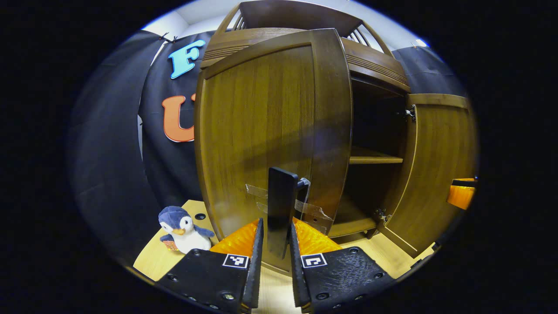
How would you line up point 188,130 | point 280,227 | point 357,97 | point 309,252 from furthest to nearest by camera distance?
point 188,130
point 357,97
point 280,227
point 309,252

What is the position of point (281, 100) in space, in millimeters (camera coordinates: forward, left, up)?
(143, -5, 74)

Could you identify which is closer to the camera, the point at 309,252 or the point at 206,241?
the point at 309,252

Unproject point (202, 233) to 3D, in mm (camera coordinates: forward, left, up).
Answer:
(281, 195, -219)

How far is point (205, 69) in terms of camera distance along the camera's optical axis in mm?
184

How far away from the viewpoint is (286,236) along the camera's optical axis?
0.382 ft

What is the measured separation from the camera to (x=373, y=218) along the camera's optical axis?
33.9cm

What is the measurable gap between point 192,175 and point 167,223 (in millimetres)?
455

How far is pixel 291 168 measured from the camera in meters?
0.152

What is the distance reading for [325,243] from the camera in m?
0.082

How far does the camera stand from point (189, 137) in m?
0.558

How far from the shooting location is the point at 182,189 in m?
0.618

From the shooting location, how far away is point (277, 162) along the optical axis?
16.1cm

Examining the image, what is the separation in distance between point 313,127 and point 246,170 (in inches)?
4.35

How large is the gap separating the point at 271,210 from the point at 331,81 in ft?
0.504

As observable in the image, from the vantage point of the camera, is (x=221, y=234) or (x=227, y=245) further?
(x=221, y=234)

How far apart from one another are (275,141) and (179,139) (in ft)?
1.999

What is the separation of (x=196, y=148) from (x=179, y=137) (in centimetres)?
45.2

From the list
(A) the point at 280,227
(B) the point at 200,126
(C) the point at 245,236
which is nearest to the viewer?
(C) the point at 245,236

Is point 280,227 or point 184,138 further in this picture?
point 184,138

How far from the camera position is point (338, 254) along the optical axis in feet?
0.201

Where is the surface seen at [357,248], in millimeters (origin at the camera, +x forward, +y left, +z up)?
(61, -51, -65)

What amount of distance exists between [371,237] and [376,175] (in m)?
0.254
